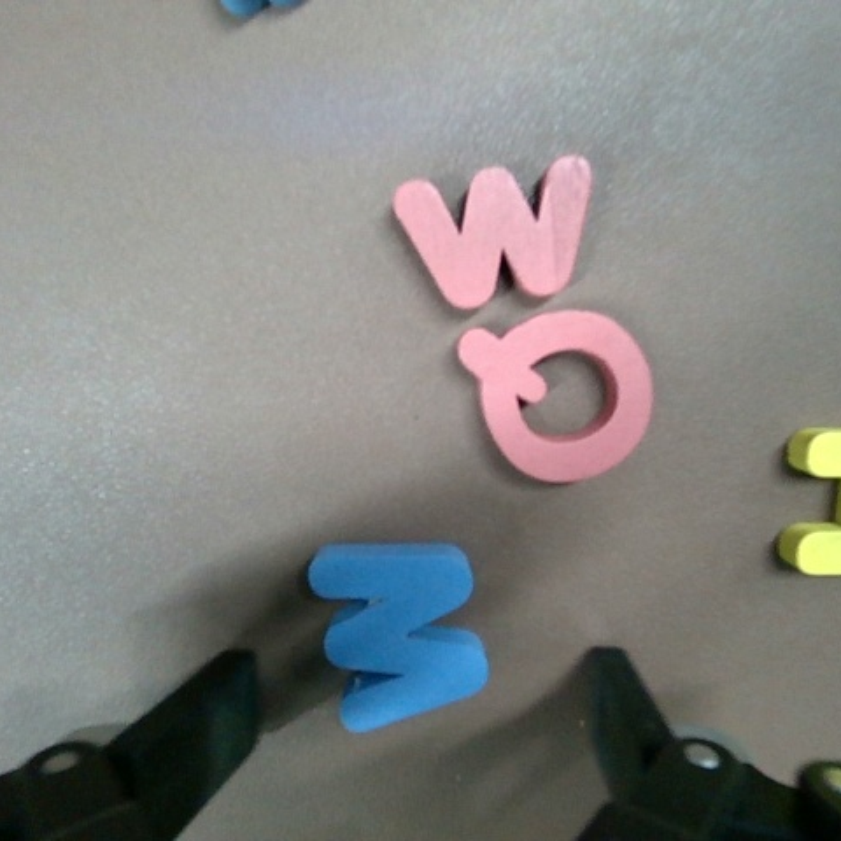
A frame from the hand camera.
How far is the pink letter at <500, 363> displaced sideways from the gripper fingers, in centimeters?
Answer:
Estimate: 1.7 cm right.
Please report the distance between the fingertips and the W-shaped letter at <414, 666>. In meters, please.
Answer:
Something like 0.032 m.
